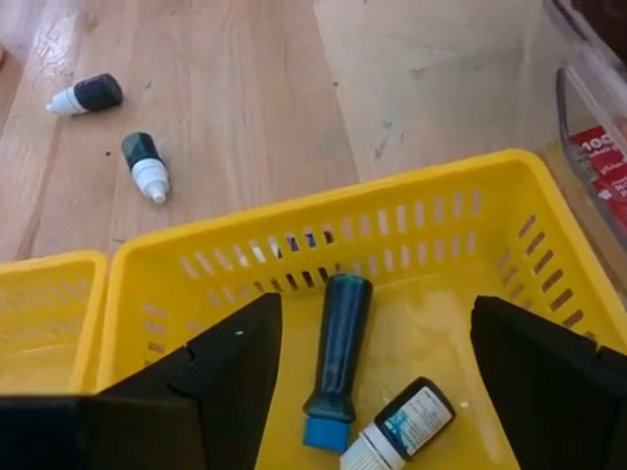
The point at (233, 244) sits 15.7 cm from the camera.
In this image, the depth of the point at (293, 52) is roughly 28.5 cm.
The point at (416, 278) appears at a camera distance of 18.2 cm.
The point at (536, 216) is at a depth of 13.6 cm.
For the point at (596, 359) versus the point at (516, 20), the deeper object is the point at (516, 20).
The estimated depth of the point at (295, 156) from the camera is 23.7 cm.
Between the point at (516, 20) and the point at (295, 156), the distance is 16.5 cm.
